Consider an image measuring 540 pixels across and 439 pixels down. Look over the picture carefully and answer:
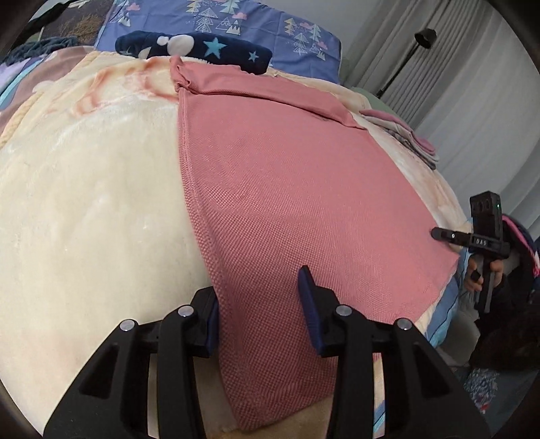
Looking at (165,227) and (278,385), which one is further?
(165,227)

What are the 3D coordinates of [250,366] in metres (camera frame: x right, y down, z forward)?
(-0.008, 0.068, 0.078)

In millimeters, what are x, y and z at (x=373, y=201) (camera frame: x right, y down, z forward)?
(123, -22, 219)

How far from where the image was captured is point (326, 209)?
0.553ft

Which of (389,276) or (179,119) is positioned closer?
(389,276)

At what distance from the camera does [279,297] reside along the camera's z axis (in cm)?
10.6

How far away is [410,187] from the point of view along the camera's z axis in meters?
0.311

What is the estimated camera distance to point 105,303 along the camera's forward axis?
0.075 meters

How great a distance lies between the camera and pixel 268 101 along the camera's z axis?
291 millimetres

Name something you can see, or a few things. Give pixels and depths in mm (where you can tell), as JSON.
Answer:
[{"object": "black floor lamp", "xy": [423, 35]}, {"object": "pink waffle-knit garment", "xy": [287, 188], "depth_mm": 169}]

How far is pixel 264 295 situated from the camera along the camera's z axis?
104mm

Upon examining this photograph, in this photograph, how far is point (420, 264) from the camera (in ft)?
0.595

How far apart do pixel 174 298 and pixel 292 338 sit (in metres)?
0.063

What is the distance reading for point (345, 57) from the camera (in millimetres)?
1144

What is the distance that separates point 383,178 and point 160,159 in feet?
0.949

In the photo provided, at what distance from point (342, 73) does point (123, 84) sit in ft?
5.195

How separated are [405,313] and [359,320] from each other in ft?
0.358

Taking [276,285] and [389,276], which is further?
[389,276]
